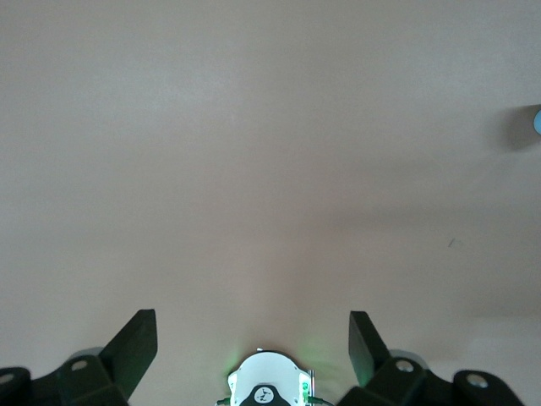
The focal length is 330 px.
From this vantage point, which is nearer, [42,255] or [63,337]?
[42,255]

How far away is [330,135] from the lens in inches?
24.00

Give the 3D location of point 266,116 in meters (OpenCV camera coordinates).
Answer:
(-0.012, -0.167, 0.605)

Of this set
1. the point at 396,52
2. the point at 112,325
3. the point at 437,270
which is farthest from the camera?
the point at 112,325

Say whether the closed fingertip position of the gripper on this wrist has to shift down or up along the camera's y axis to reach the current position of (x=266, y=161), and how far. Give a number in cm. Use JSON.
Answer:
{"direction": "up", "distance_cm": 14.7}

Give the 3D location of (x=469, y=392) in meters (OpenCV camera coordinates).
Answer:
(0.056, 0.053, 0.092)

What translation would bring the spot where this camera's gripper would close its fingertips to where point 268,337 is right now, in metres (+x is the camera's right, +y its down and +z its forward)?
(0.000, 0.226, 0.560)

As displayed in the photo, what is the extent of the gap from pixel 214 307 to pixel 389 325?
0.38 m

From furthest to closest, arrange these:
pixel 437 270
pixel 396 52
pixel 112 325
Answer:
pixel 112 325 → pixel 437 270 → pixel 396 52

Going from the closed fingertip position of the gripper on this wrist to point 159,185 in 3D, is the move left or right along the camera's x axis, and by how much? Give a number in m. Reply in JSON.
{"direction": "left", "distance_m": 0.214}

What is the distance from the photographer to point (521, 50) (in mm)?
563

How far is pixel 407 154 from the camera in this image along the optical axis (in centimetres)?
61.4

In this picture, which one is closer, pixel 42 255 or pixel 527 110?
pixel 527 110

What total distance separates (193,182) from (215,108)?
0.483ft

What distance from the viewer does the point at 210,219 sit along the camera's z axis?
2.163ft

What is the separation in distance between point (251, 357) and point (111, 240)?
0.40m

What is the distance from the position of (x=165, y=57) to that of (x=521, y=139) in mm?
667

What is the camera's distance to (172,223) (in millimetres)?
664

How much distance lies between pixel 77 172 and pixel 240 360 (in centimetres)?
53.1

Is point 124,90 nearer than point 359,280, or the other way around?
point 124,90

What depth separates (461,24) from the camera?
0.56 m

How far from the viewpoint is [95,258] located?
690 mm

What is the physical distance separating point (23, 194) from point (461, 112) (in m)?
0.87

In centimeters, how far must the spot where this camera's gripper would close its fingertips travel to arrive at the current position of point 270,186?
48.5

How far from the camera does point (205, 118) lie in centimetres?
60.9

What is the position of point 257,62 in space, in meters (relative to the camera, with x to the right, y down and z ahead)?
(-0.028, -0.257, 0.581)

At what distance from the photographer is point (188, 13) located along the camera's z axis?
0.56m
